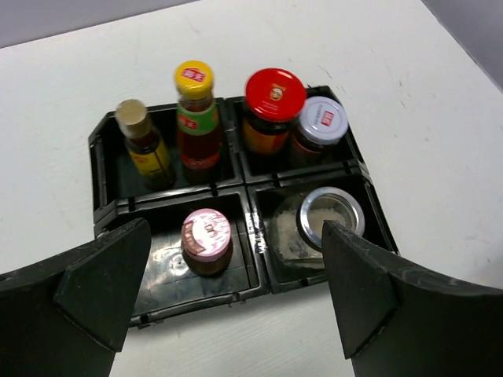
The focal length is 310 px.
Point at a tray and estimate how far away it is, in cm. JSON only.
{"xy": [254, 169], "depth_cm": 36.5}
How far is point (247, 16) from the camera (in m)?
0.545
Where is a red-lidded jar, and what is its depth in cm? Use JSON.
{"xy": [275, 93], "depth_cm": 32.4}
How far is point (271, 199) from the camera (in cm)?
36.7
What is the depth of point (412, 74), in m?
0.534
